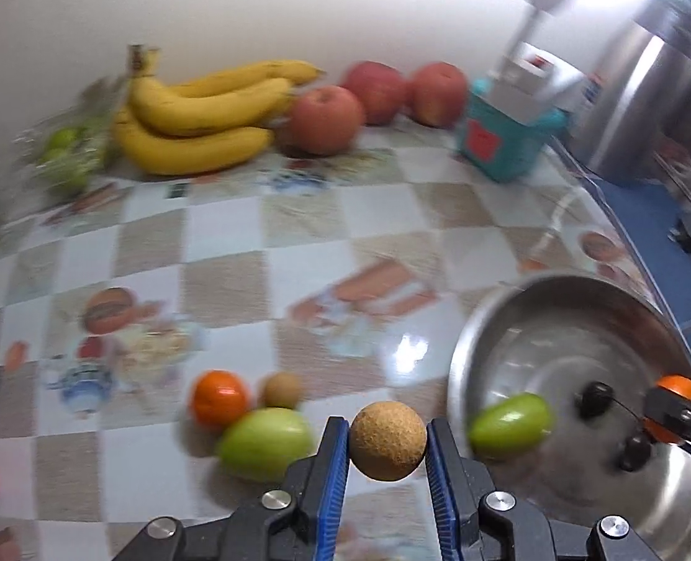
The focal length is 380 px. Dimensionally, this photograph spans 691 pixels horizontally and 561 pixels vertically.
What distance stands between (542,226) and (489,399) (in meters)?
0.19

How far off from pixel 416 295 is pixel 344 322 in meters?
0.06

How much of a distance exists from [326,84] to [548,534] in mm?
470

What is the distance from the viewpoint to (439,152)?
385 mm

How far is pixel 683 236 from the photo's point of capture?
0.34m

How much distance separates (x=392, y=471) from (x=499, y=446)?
117mm

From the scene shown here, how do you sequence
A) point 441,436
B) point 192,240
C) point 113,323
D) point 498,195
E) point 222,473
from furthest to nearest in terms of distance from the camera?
point 498,195 → point 192,240 → point 113,323 → point 222,473 → point 441,436

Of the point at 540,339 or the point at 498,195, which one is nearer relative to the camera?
the point at 540,339

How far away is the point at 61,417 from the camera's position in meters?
0.21

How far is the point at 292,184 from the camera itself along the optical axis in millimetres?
338

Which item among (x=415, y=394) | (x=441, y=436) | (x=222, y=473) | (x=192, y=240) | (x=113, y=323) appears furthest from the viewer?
(x=192, y=240)

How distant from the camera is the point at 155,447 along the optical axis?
0.668 feet

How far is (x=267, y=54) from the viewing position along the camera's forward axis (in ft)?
1.26

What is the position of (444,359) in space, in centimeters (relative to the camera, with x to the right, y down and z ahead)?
(6.6, 5.2, 24.7)

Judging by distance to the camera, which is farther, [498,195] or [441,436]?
[498,195]

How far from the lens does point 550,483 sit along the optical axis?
7.65 inches

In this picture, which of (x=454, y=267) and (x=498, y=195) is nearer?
(x=454, y=267)

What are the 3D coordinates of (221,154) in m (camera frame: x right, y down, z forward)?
(-0.118, -0.121, 0.336)

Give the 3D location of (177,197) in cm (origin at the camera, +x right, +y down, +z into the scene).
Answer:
(-15.7, -8.1, 32.8)

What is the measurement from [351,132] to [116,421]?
31.2 centimetres

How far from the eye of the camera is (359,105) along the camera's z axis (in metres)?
0.35

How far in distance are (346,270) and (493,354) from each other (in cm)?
12.3

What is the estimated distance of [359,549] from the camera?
0.17 meters
